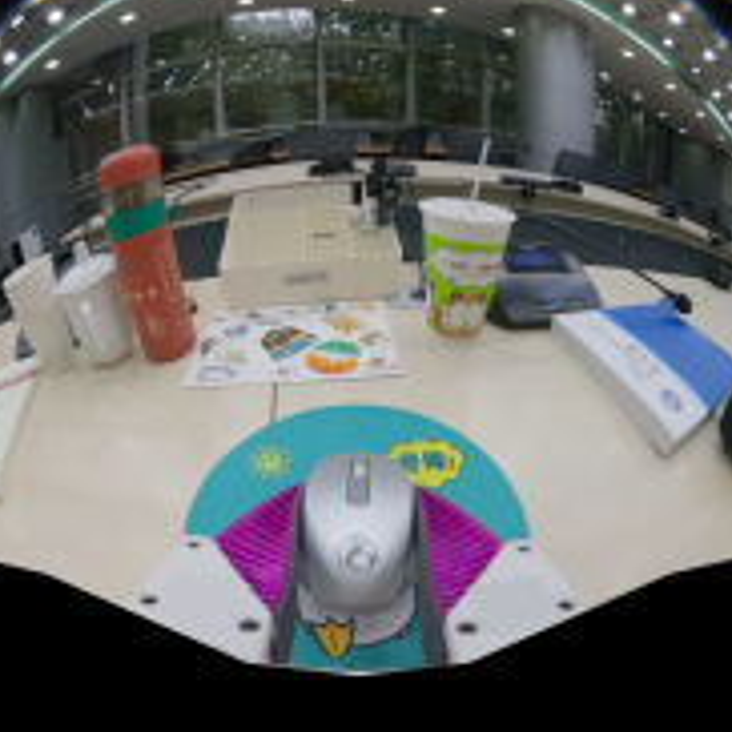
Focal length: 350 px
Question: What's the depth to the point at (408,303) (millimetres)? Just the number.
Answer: 431

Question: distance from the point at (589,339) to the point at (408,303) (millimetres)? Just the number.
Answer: 223

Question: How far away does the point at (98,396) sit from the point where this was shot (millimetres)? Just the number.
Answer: 290

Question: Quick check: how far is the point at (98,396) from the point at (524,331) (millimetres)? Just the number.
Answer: 481

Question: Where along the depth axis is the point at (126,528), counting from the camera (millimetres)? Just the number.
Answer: 185

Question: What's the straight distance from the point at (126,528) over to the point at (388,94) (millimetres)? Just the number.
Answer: 5476

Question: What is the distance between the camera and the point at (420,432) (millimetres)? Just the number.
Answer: 263

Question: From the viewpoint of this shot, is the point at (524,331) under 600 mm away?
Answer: yep

